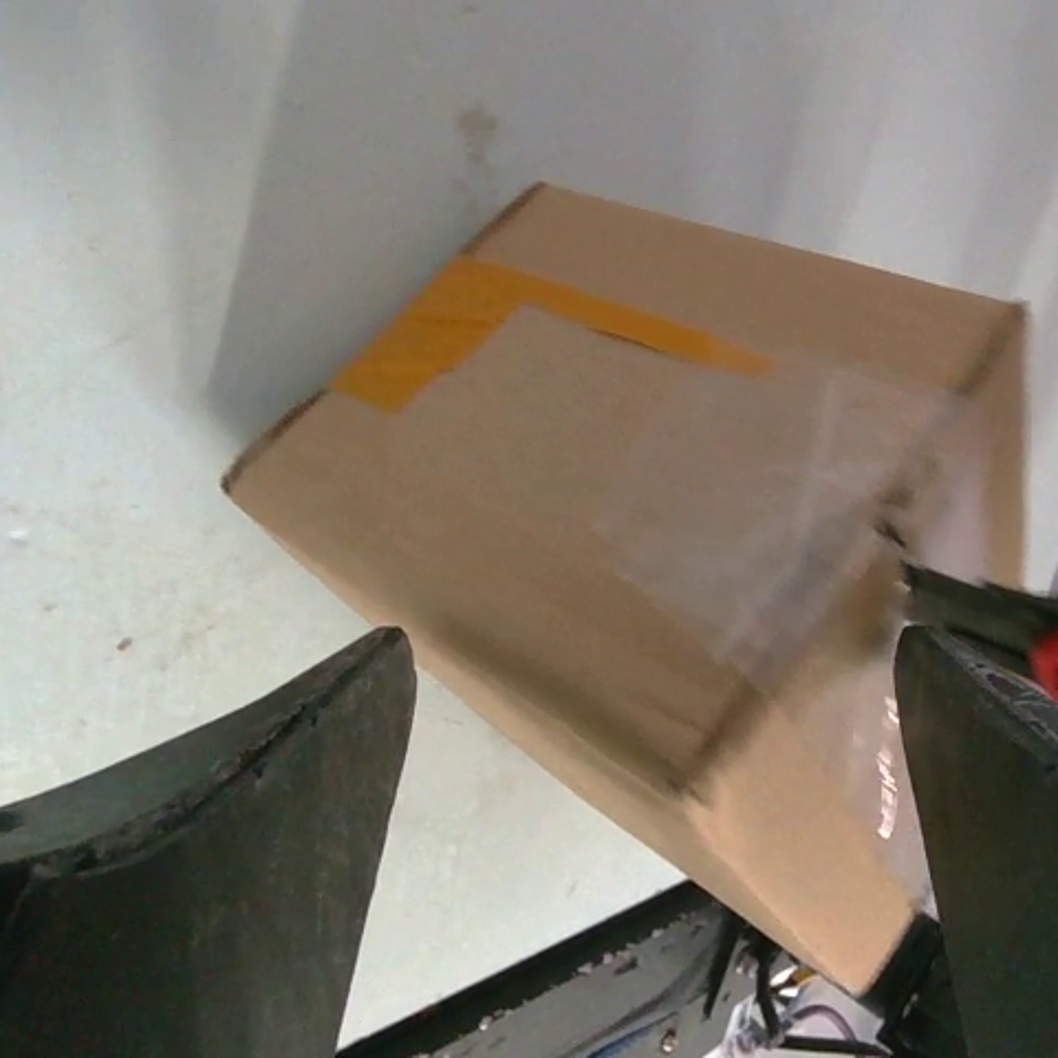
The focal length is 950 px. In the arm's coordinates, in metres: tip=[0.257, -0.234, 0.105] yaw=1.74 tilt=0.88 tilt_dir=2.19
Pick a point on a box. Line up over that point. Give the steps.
Box: pixel (618, 474)
Where the gripper would land: (652, 644)
Offset right in the image ≈ 0.013 m, after correcting for the viewing angle (in raw pixels, the point is left of the landing spot)
Offset up in the image ≈ 0.017 m
Image right, in the arm's axes = (cos(yaw), sin(yaw)) = (cos(1.74), sin(1.74)) = (-0.168, 0.986)
Image up, in the arm's axes = (-sin(yaw), cos(yaw)) = (-0.986, -0.168)
Move = offset right × image right + offset up × image up = 0.013 × (-0.168, 0.986) + 0.017 × (-0.986, -0.168) = (-0.019, 0.010) m
Goal = tip + move = (0.257, -0.234) + (-0.019, 0.010) = (0.238, -0.224) m
Length of the move = √((-0.019)² + 0.010²) = 0.021 m
Already lined up (within 0.02 m)? 0.021 ≥ 0.02, so no
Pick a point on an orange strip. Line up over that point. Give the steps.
Orange strip: pixel (477, 292)
Where the gripper would land: (652, 644)
Offset right in the image ≈ 0.033 m, after correcting for the viewing angle (in raw pixels, the point is left of the landing spot)
Offset up in the image ≈ 0.032 m
Image right, in the arm's axes = (cos(yaw), sin(yaw)) = (cos(1.74), sin(1.74)) = (-0.168, 0.986)
Image up, in the arm's axes = (-sin(yaw), cos(yaw)) = (-0.986, -0.168)
Move = offset right × image right + offset up × image up = 0.033 × (-0.168, 0.986) + 0.032 × (-0.986, -0.168) = (-0.037, 0.027) m
Goal = tip + move = (0.257, -0.234) + (-0.037, 0.027) = (0.220, -0.207) m
Length of the move = √((-0.037)² + 0.027²) = 0.046 m
Already lined up (within 0.02 m)? 0.046 ≥ 0.02, so no
